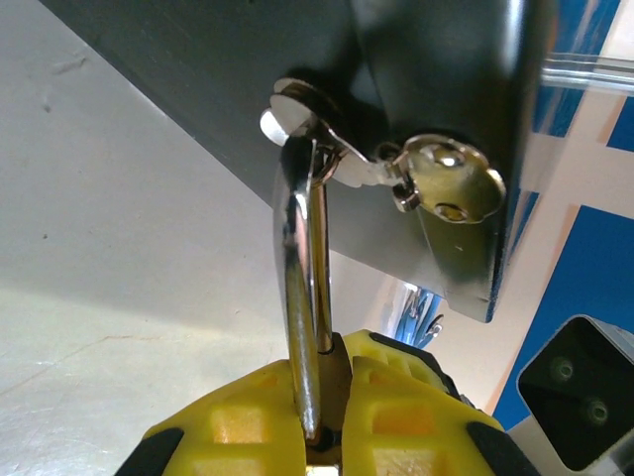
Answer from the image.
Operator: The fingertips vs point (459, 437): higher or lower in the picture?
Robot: higher
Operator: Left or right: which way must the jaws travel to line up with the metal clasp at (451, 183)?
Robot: right
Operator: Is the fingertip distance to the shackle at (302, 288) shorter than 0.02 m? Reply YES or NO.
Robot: NO
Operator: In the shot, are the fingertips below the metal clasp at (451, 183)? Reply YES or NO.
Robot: YES
